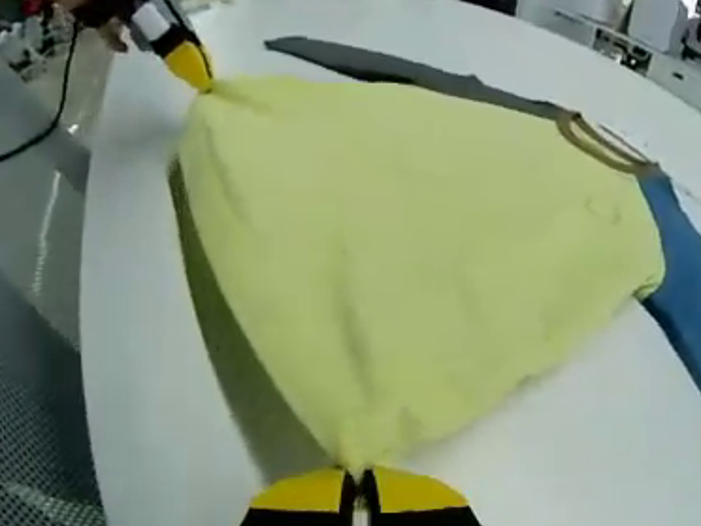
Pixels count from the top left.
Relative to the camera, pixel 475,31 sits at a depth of 76.1cm.
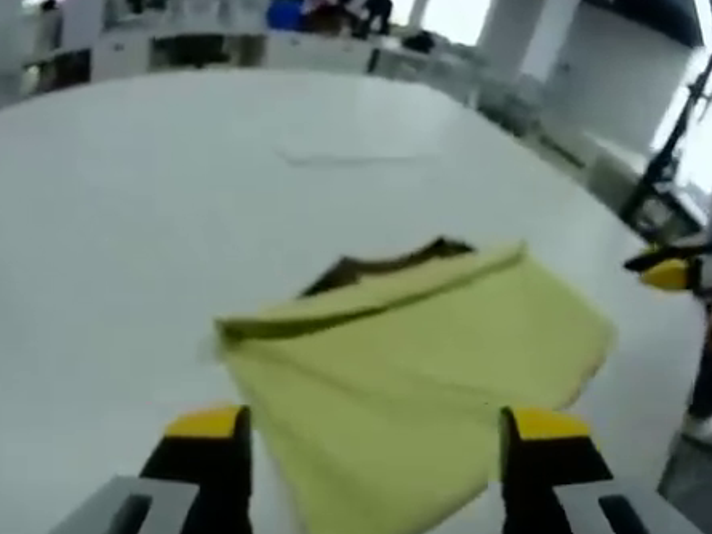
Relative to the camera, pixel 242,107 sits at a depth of 57.9cm.
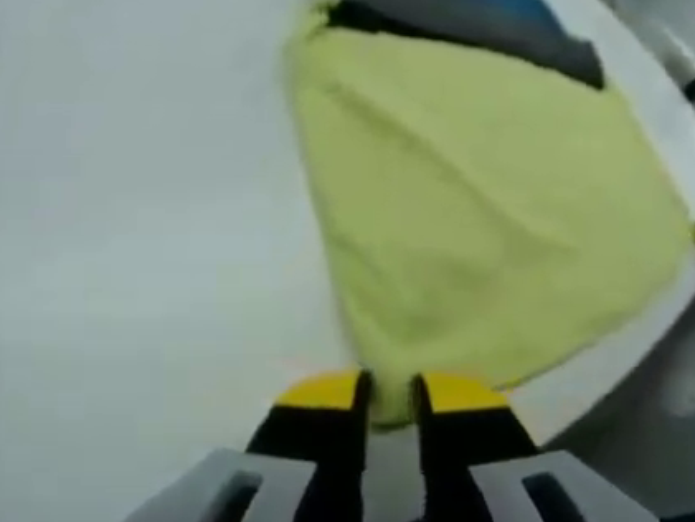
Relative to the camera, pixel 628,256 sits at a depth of 18.7cm.
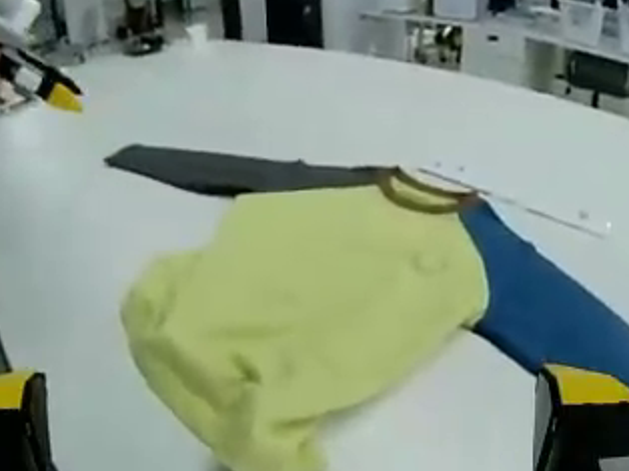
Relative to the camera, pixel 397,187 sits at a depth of 55.5cm.
